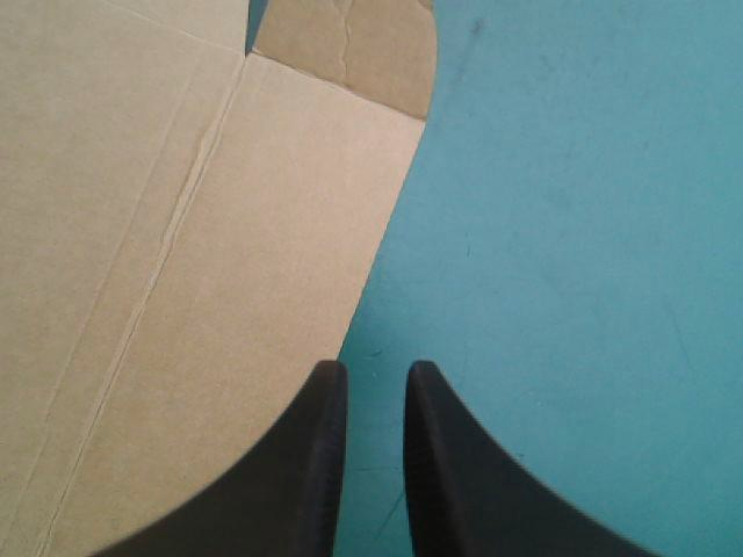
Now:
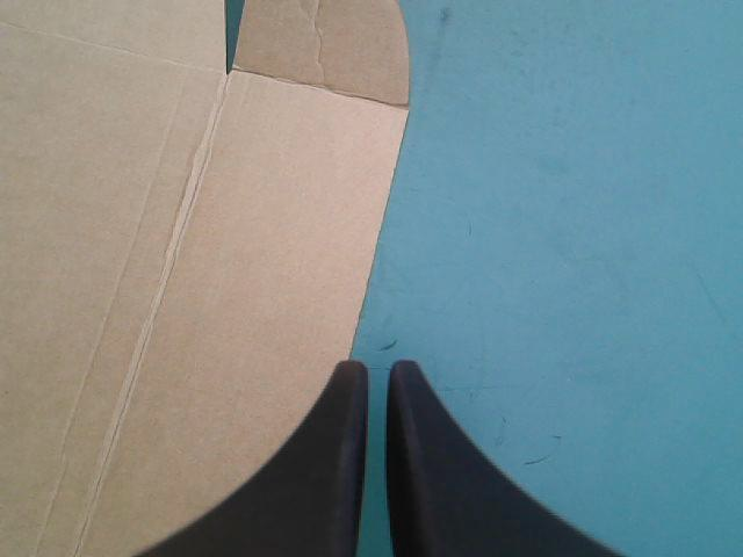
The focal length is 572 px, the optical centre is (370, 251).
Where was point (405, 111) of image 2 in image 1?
[422, 124]
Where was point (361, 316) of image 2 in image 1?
[352, 323]
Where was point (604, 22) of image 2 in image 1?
[630, 57]
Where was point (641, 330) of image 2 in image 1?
[612, 368]
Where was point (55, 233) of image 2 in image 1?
[51, 201]
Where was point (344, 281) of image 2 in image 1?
[339, 287]
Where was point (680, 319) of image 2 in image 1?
[650, 363]
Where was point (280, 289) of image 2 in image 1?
[276, 287]
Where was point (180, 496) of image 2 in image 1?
[159, 475]
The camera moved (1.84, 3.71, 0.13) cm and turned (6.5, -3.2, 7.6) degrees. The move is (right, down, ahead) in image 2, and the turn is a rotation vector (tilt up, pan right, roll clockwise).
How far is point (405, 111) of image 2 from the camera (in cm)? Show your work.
Match in image 1: (422, 124)
Lens distortion: small
Without the rotation = (422, 124) rotated by (-6.5, 3.2, -7.6) degrees = (440, 182)
Disparity in y = 182 - 111 = 71 px
Pixels from centre = 182 - 251 = -69 px
Depth = (focal length * move down - pixels from centre * move ahead) / disparity = (572 * 3.71 - (-69) * 0.13) / 71 = (2122.12 - (-8.97)) / 71 = 2131.09 / 71 = 30.0 cm
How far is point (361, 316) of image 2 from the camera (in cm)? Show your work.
Match in image 1: (352, 323)
Lens distortion: small
Without the rotation = (352, 323) rotated by (-6.5, 3.2, -7.6) degrees = (398, 390)
Disparity in y = 390 - 316 = 74 px
Pixels from centre = 390 - 251 = 139 px
Depth = (focal length * move down - pixels from centre * move ahead) / disparity = (572 * 3.71 - 139 * 0.13) / 74 = (2122.12 - 18.07) / 74 = 2104.05 / 74 = 28.4 cm
